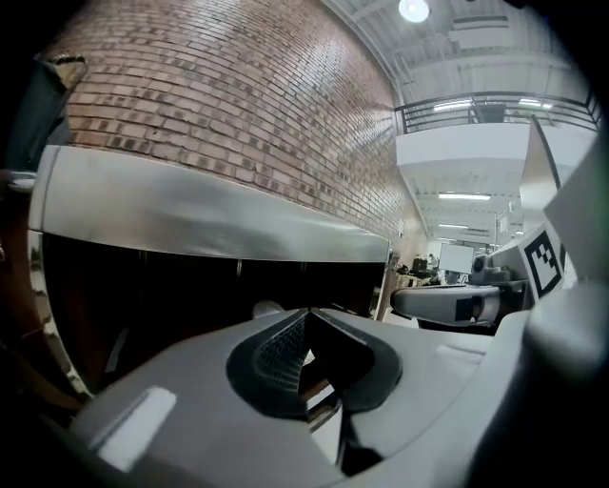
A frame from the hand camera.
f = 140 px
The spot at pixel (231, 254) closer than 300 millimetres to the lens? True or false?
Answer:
true
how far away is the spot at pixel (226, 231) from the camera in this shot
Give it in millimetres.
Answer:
About 135 millimetres from the camera.
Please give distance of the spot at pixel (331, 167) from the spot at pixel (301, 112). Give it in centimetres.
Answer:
Best guess: 43.2 centimetres.
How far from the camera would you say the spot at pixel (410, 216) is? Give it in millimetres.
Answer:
Somewhere near 2999 millimetres.
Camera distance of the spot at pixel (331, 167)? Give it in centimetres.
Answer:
98.4 centimetres or so.
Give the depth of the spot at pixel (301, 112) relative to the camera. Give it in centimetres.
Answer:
I'd say 75.4 centimetres.
